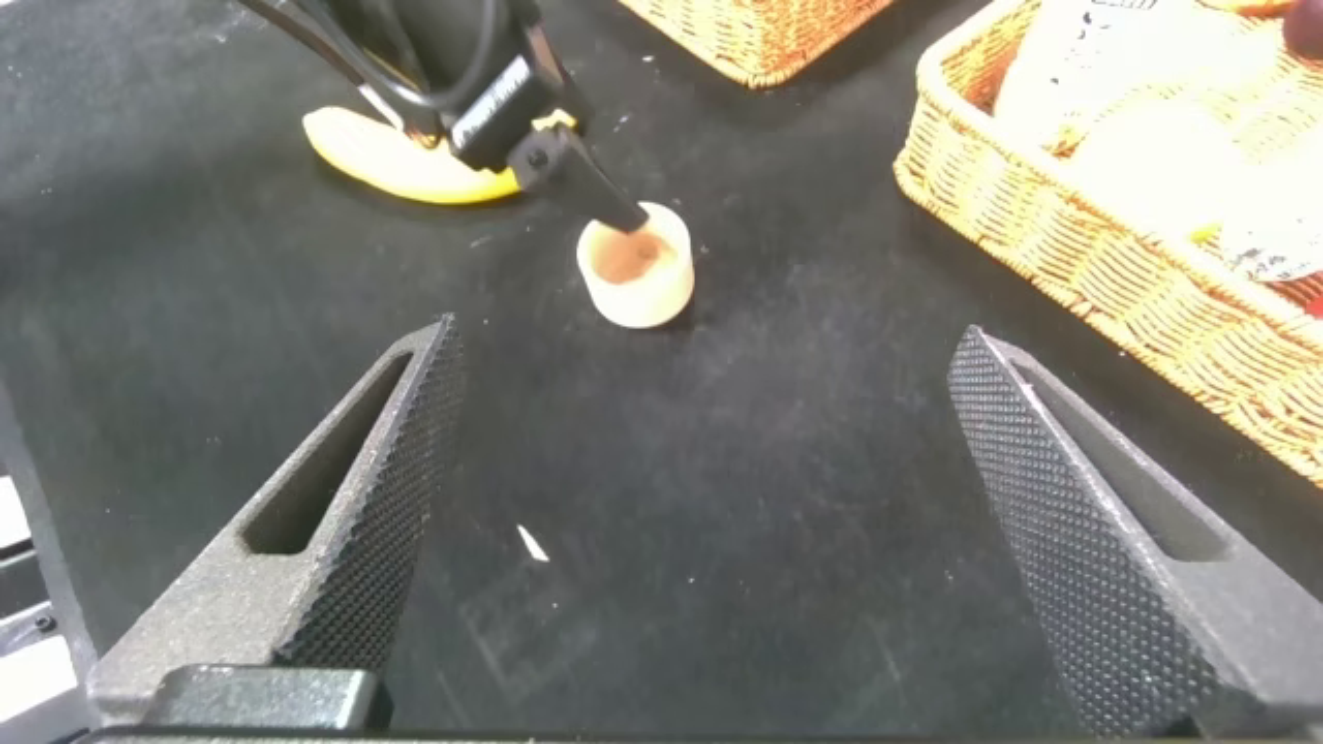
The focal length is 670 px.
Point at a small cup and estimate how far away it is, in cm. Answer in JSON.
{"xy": [635, 265], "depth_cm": 33.6}
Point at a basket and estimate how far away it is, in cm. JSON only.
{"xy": [1220, 329], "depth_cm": 26.6}
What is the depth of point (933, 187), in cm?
34.9
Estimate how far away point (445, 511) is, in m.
0.32
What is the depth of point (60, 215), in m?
0.45
